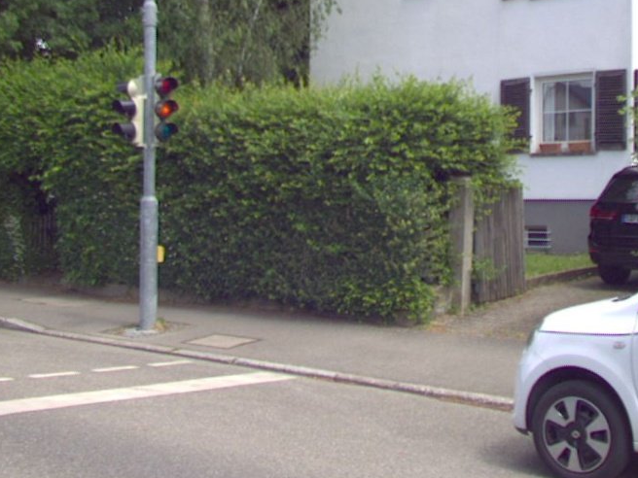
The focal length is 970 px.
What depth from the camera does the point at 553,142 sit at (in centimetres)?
1764

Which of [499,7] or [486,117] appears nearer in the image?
[486,117]

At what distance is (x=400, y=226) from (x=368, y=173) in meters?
0.77

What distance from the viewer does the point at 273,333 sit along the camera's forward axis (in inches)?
464

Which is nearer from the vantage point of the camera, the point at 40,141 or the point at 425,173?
the point at 425,173

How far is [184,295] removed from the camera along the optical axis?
47.1 feet

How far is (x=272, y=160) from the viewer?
12.7 m

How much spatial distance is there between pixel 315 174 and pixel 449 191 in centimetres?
170

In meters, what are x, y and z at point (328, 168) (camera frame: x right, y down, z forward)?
(0.12, -0.86, 12.08)

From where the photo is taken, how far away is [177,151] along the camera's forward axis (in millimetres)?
13948

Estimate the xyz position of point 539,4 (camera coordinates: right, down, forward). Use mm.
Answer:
(3991, -4137, 17322)

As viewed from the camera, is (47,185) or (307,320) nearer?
(307,320)

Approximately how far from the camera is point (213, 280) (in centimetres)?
1378

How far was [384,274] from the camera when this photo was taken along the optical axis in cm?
1171

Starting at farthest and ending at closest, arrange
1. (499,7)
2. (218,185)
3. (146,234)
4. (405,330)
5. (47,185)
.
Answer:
(47,185)
(499,7)
(146,234)
(218,185)
(405,330)

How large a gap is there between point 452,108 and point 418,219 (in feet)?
4.75

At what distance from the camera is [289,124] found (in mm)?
12673

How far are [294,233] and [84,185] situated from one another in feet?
15.1

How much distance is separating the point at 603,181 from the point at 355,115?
6.47m

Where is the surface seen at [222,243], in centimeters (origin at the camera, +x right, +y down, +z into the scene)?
(-134, 5, 1353)

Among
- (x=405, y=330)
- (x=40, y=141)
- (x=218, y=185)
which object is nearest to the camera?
(x=405, y=330)

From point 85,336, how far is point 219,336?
184cm

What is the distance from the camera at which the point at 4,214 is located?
17612 millimetres
